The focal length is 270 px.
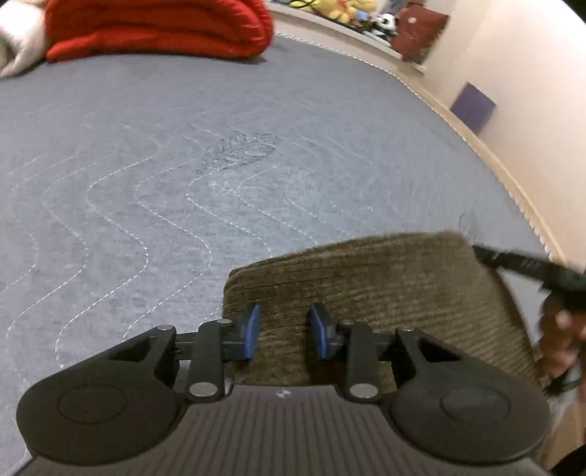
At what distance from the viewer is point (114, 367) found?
0.212 feet

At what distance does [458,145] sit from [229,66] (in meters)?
0.798

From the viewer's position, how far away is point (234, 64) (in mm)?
559

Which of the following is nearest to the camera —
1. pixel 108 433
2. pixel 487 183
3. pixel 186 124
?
pixel 108 433

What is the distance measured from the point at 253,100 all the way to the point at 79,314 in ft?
1.447

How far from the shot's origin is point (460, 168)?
2.086ft

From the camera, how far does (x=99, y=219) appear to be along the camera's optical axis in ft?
0.689

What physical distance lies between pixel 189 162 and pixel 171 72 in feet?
1.073

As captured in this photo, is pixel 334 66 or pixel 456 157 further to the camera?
pixel 334 66

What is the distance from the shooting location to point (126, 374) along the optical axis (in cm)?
6.3

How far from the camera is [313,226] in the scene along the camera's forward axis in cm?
29.5

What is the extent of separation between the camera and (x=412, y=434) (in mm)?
45

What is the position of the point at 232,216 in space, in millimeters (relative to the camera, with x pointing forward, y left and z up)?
(267, 53, 29)

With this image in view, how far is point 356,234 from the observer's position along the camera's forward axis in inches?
12.25

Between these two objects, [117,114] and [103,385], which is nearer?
[103,385]

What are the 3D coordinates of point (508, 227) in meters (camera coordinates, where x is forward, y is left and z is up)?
(0.546, -0.587, 0.047)

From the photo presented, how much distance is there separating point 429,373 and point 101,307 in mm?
209

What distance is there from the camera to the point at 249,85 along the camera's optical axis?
0.490 m

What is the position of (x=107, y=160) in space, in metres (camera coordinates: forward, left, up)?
(0.254, 0.206, 0.097)

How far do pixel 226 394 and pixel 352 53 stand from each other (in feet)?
4.901

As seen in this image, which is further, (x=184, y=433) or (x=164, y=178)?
(x=164, y=178)

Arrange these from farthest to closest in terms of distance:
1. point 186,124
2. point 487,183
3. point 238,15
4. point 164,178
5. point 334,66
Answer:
point 334,66
point 487,183
point 238,15
point 186,124
point 164,178

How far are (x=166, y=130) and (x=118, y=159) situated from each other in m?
0.087
